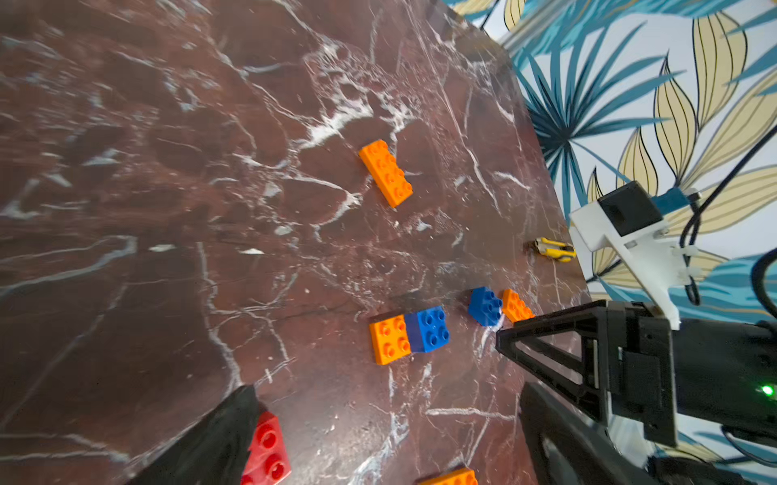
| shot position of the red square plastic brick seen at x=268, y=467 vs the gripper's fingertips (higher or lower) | Lower. |
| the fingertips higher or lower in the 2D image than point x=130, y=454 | Higher. |
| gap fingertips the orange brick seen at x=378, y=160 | 22.2cm. |
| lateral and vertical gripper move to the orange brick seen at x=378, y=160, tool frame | Left: 0.8cm; up: 3.2cm. |
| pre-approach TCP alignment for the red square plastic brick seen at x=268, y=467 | Left: 6.5cm; down: 8.3cm. |
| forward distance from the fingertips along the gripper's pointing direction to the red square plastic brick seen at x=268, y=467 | 1.8cm. |
